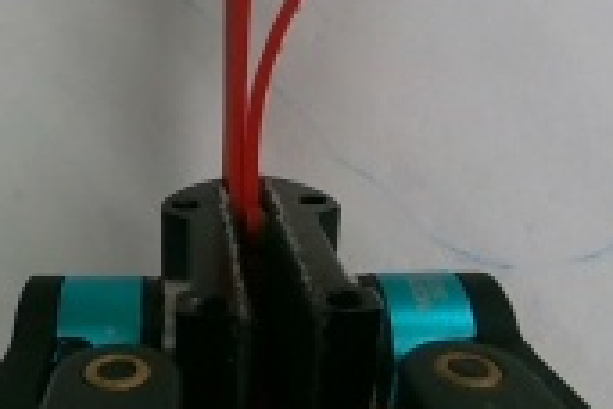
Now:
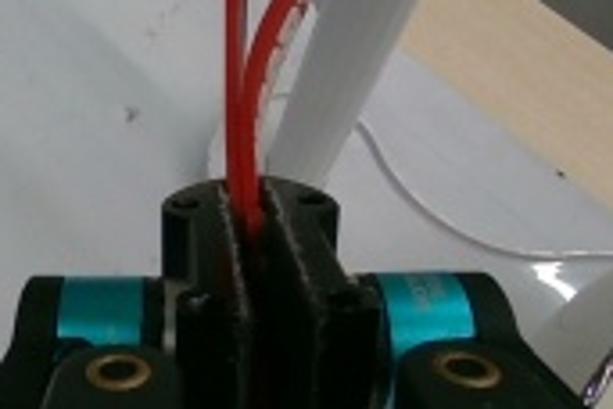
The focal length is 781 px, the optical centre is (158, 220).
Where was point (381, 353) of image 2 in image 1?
on the gripper
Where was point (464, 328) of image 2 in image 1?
on the gripper
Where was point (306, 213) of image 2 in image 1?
on the gripper
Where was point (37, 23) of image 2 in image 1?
out of view
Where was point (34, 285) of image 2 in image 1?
on the gripper
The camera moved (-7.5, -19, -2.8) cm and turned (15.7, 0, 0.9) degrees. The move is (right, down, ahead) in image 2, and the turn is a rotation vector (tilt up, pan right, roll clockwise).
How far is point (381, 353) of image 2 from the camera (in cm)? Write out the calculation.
Same point in image 1: it moves with the camera, so can't triangulate
Depth by eye ≈ 8.3 cm
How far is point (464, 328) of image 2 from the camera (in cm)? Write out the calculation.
Same point in image 1: it moves with the camera, so can't triangulate
Depth by eye ≈ 8.2 cm
